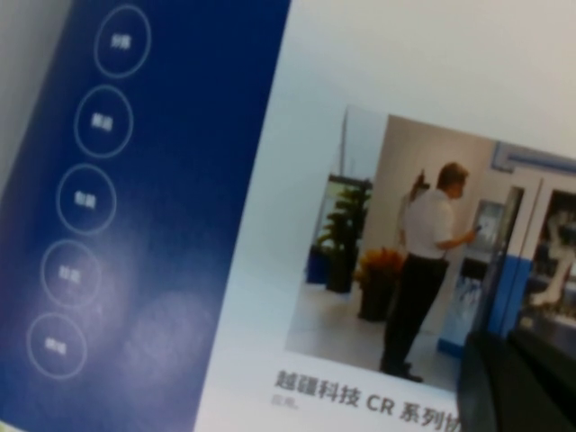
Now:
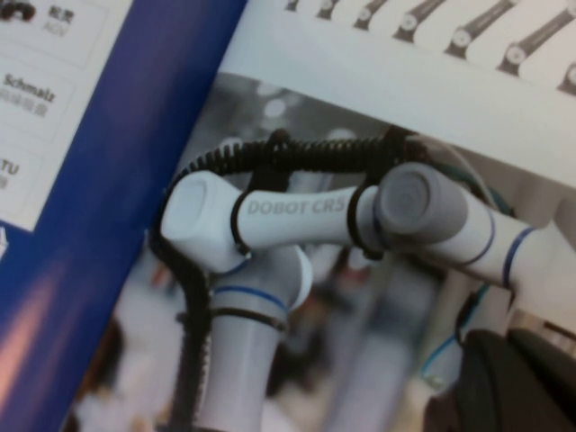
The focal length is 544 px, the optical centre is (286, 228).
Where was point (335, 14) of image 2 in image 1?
out of view
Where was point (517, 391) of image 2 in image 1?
on the gripper
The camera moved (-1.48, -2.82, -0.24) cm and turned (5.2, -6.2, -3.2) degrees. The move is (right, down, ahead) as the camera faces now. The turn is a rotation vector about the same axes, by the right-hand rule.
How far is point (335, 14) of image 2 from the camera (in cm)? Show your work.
In image 1: out of view, so can't triangulate
Depth by eye ≈ 14.4 cm
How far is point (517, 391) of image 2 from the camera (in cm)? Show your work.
In image 1: it moves with the camera, so can't triangulate
Depth by eye ≈ 9.0 cm
